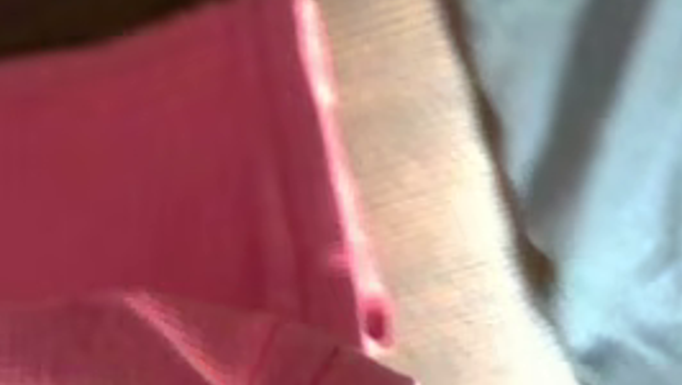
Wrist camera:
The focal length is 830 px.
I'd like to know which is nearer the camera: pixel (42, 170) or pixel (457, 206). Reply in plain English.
Of pixel (42, 170) and pixel (457, 206), the one in front from the camera's view is pixel (42, 170).
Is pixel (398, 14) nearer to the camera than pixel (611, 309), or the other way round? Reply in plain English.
The nearer to the camera, of pixel (611, 309) and pixel (398, 14), is pixel (398, 14).
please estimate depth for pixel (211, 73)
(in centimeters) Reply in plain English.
From the lens, pixel (211, 73) is about 19.4 cm away.
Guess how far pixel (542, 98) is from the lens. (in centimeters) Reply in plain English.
Pixel (542, 98) is at a depth of 21.0 cm.
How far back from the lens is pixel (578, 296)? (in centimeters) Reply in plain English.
From the viewpoint of this photo, pixel (578, 296) is 23.9 cm away.
